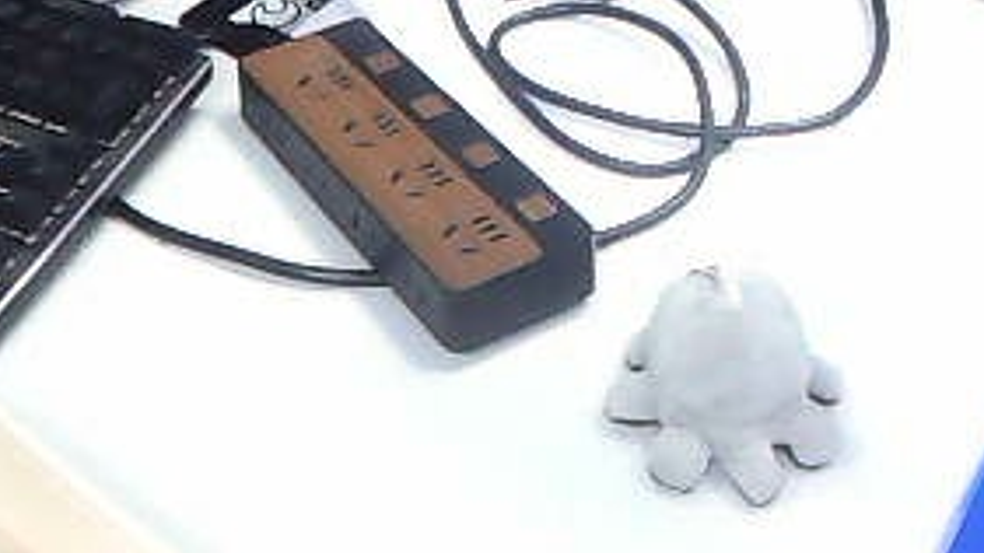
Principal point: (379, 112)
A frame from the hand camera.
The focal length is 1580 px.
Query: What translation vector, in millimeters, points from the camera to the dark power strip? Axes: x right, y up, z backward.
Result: 27, -41, -639
